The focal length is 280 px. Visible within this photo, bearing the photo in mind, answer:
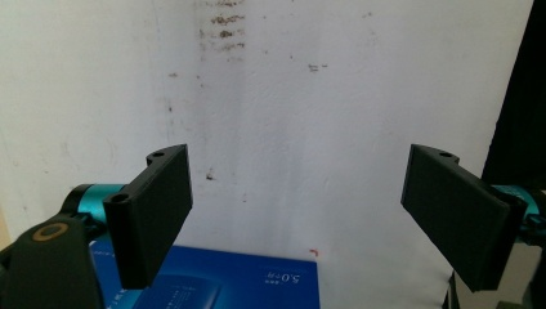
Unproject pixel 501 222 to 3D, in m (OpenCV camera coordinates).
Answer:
(0.054, 0.016, 0.065)

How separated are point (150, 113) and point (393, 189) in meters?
0.24

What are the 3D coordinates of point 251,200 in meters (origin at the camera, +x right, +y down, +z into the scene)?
(-0.022, 0.046, 0.284)

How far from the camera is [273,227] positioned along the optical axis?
0.29 metres

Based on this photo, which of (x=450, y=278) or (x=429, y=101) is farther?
(x=450, y=278)

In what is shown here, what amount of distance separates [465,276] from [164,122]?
0.838ft

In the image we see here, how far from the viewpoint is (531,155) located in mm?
244

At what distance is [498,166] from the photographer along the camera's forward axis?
25.0cm

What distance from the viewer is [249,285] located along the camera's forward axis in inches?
10.40

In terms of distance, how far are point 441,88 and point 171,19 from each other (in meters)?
0.23

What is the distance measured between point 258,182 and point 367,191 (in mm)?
106

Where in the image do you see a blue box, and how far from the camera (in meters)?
(232, 283), 0.264 meters

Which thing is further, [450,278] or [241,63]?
[450,278]

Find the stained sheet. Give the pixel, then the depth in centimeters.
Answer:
(290, 116), 25.4 centimeters

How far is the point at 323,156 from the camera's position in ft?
0.86

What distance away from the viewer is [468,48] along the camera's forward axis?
223 mm

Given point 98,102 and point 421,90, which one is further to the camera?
point 98,102

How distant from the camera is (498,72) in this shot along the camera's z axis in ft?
0.74

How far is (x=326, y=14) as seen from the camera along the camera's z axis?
0.738 feet
